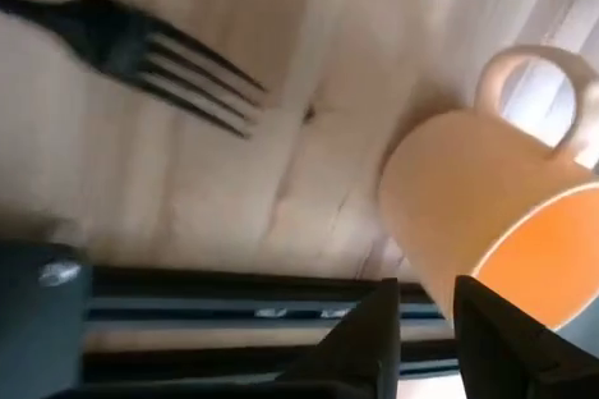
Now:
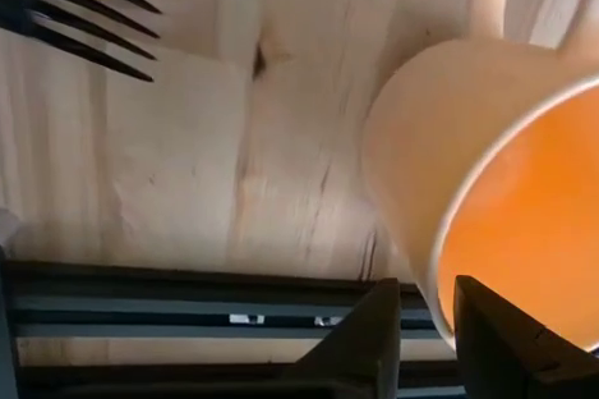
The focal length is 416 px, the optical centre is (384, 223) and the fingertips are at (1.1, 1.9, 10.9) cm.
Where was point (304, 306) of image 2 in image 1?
[318, 302]
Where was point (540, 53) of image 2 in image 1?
[537, 151]
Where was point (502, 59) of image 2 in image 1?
[510, 148]
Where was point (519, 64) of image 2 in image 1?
[520, 158]
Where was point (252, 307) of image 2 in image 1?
[276, 304]
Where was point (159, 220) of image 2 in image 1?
[204, 231]
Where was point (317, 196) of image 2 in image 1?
[335, 215]
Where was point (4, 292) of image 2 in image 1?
[84, 294]
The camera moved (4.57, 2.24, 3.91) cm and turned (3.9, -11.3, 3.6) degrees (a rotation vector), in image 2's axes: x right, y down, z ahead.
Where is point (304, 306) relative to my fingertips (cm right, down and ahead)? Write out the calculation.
Match in image 1: (318, 302)
Lens distortion: small
Corrected for the turn = (318, 302) rotated by (-3.9, 11.3, -3.6) degrees = (406, 332)
Disparity in x = 406 - 304 = 102 px
Pixels from centre = 406 - 384 = 22 px
Depth = (focal length · move right - pixels from centre · move ahead) / disparity = (416 · 4.57 - 22 · 3.91) / 102 = (1901.12 - 86.02) / 102 = 1815.1 / 102 = 17.8 cm
Right of the camera = (x - centre x) · depth / focal length = (304 - 384) · 17.8 / 416 = -3.4 cm
Down from the camera = (y - centre y) · depth / focal length = (306 - 223) · 17.8 / 416 = 3.6 cm
From the fingertips = (right, down, depth) - fingertips = (-3.4, 3.6, 17.8) - (1.1, 1.9, 10.9) = (-4.5, 1.7, 6.9) cm
Would the fingertips close on that exact spot? no
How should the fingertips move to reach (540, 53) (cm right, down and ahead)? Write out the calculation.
Match in image 1: (537, 151)
Lens distortion: small
Corrected for the turn = (537, 151) rotated by (-3.9, 11.3, -3.6) degrees = (632, 161)
Disparity in y = 161 - 53 = 108 px
Pixels from centre = 161 - 223 = -62 px
Depth = (focal length · move down - pixels from centre · move ahead) / disparity = (416 · 2.24 - (-62) · 3.91) / 108 = (931.84 - (-242.42)) / 108 = 1174.26 / 108 = 10.9 cm
Right of the camera = (x - centre x) · depth / focal length = (540 - 384) · 10.9 / 416 = 4.1 cm
Down from the camera = (y - centre y) · depth / focal length = (53 - 223) · 10.9 / 416 = -4.5 cm
From the fingertips = (right, down, depth) - fingertips = (4.1, -4.5, 10.9) - (1.1, 1.9, 10.9) = (3.0, -6.4, 0.0) cm
Would the fingertips close on that exact spot? no
